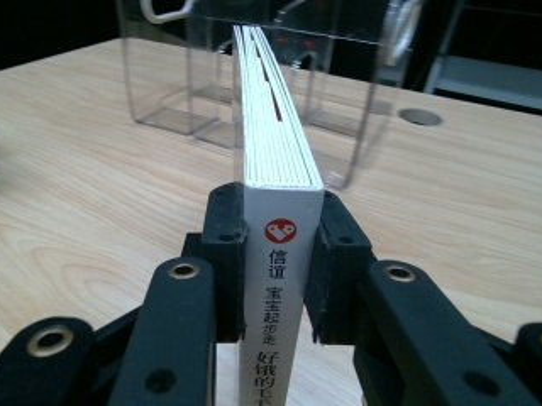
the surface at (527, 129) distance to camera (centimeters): 43.4
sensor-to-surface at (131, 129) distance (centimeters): 37.3
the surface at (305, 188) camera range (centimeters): 7.8
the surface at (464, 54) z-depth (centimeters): 162.6
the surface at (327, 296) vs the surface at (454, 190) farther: surface at (454, 190)
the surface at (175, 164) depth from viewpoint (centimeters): 32.4
